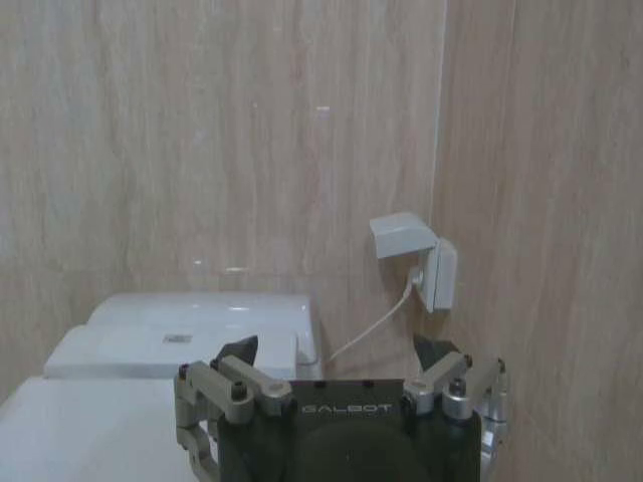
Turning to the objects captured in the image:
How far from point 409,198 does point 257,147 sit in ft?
1.138

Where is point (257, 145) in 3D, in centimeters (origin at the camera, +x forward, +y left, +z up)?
(71.0, 14.5, 16.5)

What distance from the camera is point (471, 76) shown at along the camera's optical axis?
572mm

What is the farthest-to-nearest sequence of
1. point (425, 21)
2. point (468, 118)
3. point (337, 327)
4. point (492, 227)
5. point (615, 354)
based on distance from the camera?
point (337, 327) → point (425, 21) → point (468, 118) → point (492, 227) → point (615, 354)

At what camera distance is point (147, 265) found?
0.754m

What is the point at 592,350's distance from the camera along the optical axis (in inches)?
12.76

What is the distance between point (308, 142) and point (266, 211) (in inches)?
5.86

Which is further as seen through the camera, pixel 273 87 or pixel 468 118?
pixel 273 87

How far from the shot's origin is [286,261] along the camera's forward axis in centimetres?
76.0

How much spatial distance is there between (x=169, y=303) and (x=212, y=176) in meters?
0.224

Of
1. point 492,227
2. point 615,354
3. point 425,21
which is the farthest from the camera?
point 425,21

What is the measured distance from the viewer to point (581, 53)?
34.8 centimetres

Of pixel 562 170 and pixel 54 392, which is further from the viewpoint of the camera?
pixel 54 392

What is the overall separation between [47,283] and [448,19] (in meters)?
0.994

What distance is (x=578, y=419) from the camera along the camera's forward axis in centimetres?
33.8

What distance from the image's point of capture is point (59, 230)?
0.737 m

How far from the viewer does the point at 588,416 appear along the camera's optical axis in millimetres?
327

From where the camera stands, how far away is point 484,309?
516 millimetres

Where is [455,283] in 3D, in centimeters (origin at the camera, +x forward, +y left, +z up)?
(61.4, -24.6, -5.2)

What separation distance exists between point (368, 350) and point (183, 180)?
20.49 inches

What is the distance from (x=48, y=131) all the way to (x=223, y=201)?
1.267 ft

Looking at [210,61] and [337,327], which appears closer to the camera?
[210,61]

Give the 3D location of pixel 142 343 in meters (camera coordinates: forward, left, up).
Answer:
(0.512, 0.286, -0.115)
